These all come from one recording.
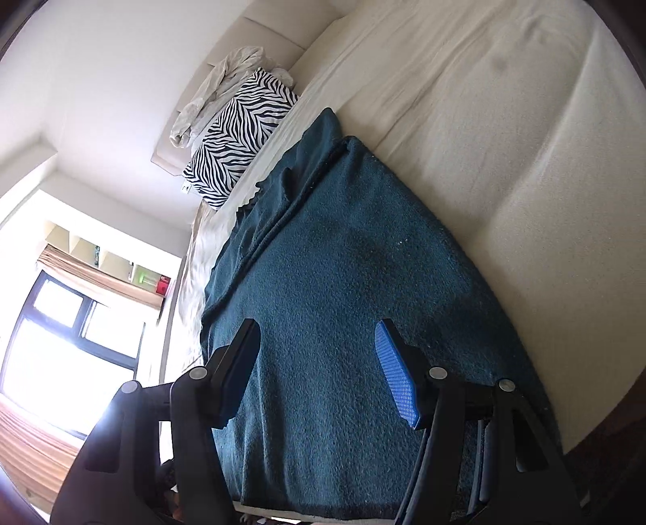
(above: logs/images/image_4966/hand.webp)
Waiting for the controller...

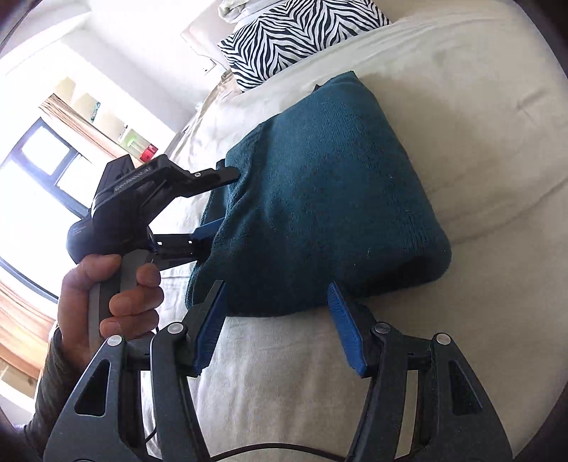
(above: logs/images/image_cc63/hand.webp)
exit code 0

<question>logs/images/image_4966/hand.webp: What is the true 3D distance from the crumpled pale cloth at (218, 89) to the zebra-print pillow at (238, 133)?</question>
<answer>Best guess: 31.1 centimeters.</answer>
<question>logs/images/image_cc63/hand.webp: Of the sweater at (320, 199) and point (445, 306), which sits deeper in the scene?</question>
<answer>The sweater at (320, 199) is further.</answer>
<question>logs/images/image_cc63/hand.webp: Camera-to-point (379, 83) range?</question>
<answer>Point (379, 83) sits about 23.1 centimeters away.</answer>
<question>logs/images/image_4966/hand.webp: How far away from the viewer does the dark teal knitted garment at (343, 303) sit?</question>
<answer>It's about 19.1 centimeters away.</answer>
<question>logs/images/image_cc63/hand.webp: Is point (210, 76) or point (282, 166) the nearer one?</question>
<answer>Point (282, 166), it seems.</answer>
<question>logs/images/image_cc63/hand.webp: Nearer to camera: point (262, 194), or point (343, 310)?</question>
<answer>That would be point (343, 310).</answer>
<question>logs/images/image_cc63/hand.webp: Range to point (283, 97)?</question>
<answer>About 38.1 centimeters.</answer>
